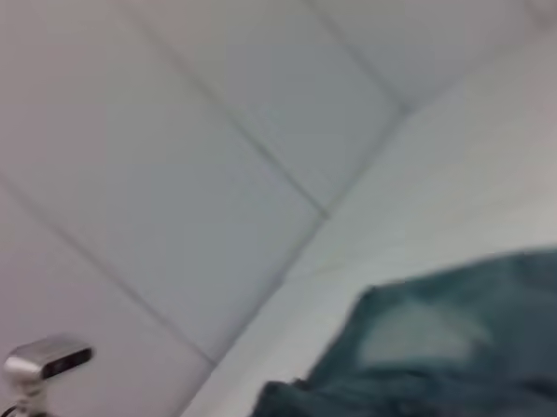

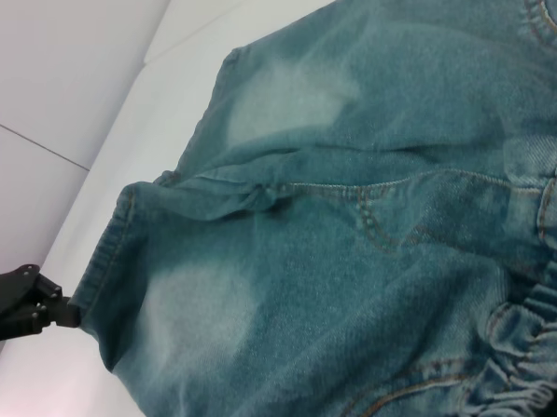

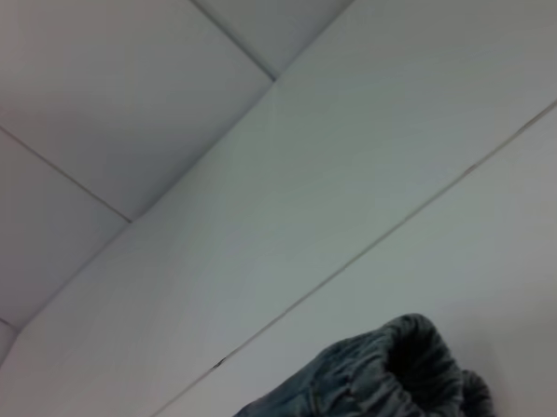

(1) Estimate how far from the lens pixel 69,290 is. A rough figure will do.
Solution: About 1093 mm.
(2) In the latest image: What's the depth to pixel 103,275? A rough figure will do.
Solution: About 964 mm.
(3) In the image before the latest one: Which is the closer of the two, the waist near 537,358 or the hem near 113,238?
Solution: The waist.
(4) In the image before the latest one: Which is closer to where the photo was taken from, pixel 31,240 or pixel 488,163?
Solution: Pixel 488,163.
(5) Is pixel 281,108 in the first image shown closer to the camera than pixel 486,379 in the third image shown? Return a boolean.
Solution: False
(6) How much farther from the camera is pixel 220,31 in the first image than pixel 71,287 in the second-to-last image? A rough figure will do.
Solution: 454 mm.
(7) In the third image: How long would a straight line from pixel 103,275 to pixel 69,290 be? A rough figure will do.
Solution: About 171 mm.
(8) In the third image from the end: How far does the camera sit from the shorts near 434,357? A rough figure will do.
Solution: About 489 mm.
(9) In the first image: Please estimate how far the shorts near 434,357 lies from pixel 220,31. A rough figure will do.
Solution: About 880 mm.
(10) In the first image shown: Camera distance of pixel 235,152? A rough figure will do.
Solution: About 1140 mm.
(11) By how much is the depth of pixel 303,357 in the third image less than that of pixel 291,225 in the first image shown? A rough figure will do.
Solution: 782 mm.
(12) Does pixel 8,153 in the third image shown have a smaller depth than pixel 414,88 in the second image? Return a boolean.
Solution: False
